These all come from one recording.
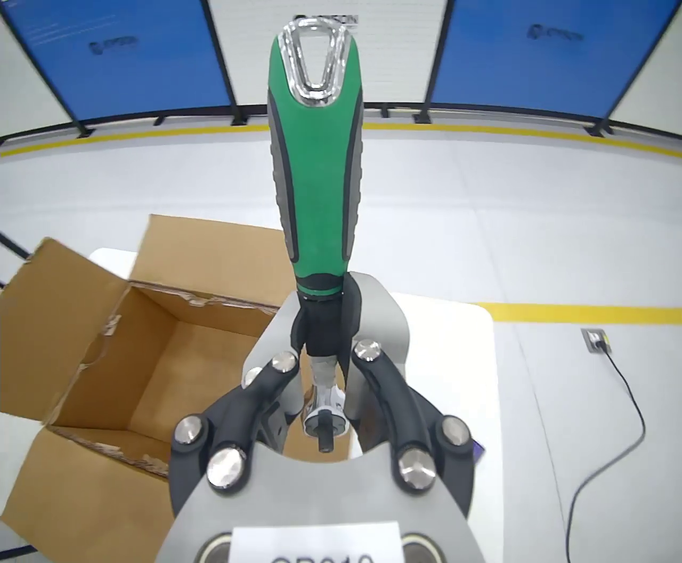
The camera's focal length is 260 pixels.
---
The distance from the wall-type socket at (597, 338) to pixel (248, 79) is 2.61 metres.
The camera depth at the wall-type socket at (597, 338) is 1.09 metres.
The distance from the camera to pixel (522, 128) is 1.98 metres.
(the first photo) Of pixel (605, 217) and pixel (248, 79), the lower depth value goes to pixel (605, 217).
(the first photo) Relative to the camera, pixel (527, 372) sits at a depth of 1.03 metres.
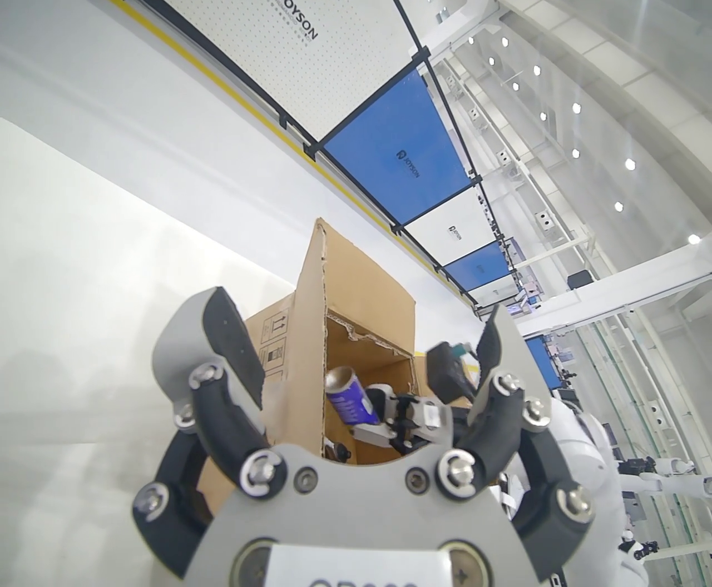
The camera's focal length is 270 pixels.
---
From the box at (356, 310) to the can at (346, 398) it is 0.14 metres.
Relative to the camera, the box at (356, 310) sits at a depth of 0.41 metres.
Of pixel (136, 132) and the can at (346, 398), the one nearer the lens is the can at (346, 398).
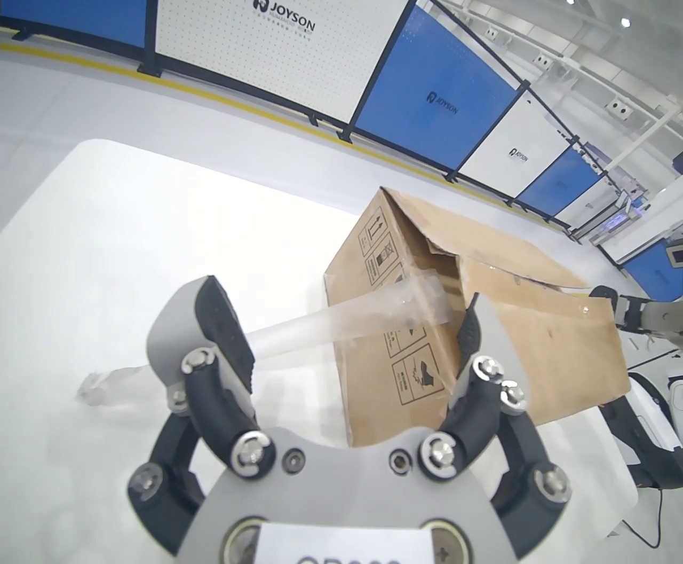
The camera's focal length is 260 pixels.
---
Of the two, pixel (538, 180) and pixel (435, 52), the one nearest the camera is pixel (435, 52).
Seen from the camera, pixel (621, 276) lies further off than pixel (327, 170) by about 3.33 metres.
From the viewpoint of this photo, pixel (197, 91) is 1.60 metres away.
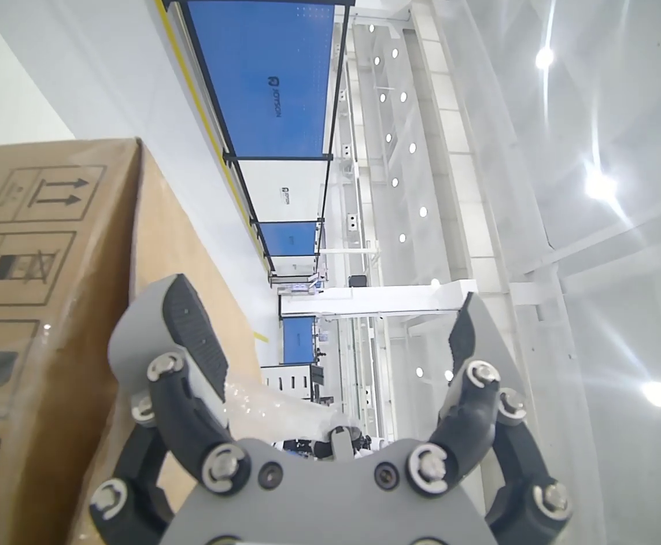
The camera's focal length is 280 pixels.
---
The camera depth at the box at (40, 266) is 0.10 metres.
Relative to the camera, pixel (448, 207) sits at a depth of 8.58 metres.
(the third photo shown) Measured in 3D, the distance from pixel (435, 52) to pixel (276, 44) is 1.20 metres.
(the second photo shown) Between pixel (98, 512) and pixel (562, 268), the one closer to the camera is pixel (98, 512).
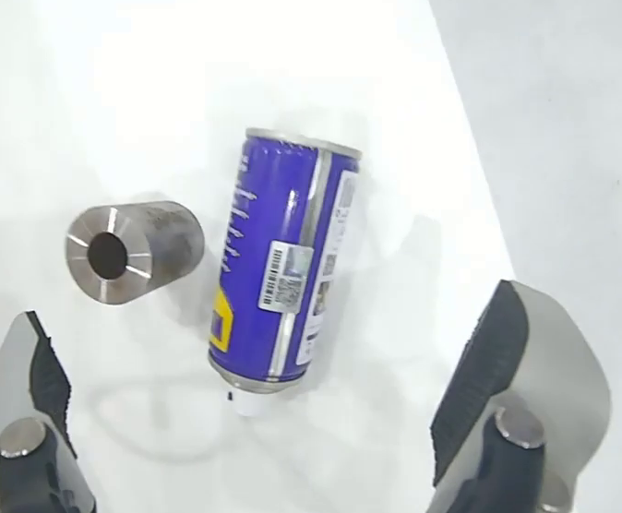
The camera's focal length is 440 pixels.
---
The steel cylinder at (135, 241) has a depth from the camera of 0.16 metres.
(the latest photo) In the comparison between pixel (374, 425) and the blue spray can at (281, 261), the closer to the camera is the blue spray can at (281, 261).
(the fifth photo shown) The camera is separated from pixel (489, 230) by 0.19 metres.
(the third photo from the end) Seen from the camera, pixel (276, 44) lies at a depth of 1.60 metres.
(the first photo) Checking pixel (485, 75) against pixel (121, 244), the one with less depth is pixel (121, 244).
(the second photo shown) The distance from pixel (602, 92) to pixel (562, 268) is 4.84 metres.
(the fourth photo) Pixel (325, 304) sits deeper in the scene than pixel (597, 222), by 3.53 metres.
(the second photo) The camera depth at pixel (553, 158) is 7.59 metres.
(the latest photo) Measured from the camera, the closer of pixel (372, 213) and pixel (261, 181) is pixel (261, 181).
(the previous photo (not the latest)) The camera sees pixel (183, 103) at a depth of 1.92 metres.
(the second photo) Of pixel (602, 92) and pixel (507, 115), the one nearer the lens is pixel (602, 92).
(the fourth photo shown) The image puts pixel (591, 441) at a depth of 3.92 metres.
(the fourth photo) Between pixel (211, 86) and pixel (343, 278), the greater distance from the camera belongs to pixel (343, 278).
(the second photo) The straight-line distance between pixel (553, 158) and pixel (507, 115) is 1.93 metres.
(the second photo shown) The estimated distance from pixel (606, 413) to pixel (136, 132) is 10.60 metres.
